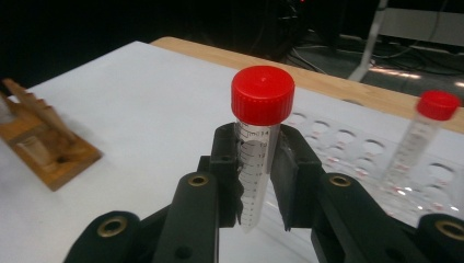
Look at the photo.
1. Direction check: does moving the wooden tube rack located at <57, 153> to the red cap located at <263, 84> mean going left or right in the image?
right
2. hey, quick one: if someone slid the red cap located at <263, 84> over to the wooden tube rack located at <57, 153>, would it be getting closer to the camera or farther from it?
farther
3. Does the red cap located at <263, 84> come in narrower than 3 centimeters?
Yes
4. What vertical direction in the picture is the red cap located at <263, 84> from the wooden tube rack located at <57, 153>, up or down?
up
